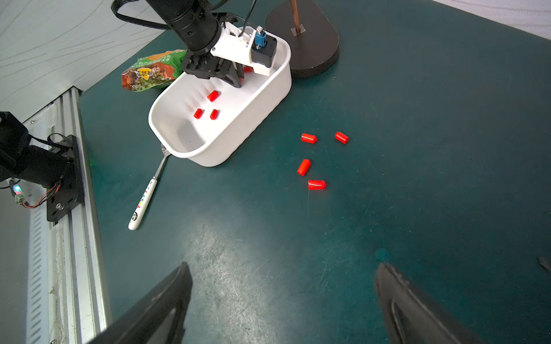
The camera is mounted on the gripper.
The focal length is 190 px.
For the TCP to reach the white storage box @ <244, 128>, what translation is needed in the TCP frame? Answer in millimeters. -> Left 59 millimetres; up 2 millimetres; forward 244 millimetres.
